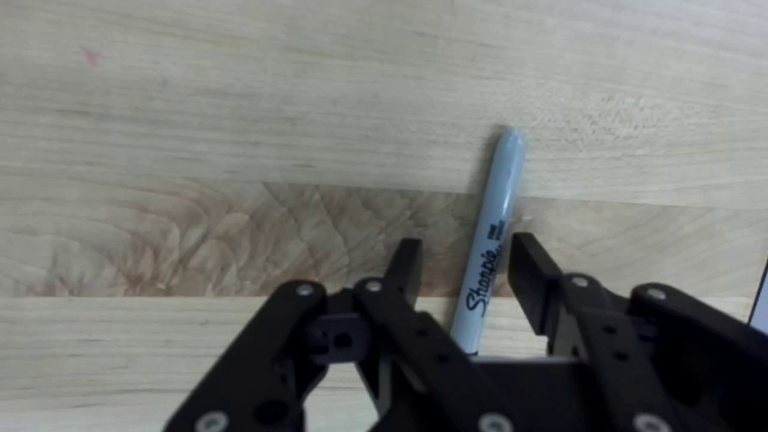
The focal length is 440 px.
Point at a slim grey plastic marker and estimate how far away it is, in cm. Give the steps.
Location: (489, 240)
Edge pixels: (473, 237), (502, 244)
Span in pixels = √((502 − 473)² + (244 − 237)²) = 30 px
Actual span ≈ 1.1 cm
Depth = focal length × actual span / span in pixels = 440 × 1.1 / 30 = 16.1 cm
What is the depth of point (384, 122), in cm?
15.3
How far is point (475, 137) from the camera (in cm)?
16.2
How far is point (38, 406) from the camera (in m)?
0.15
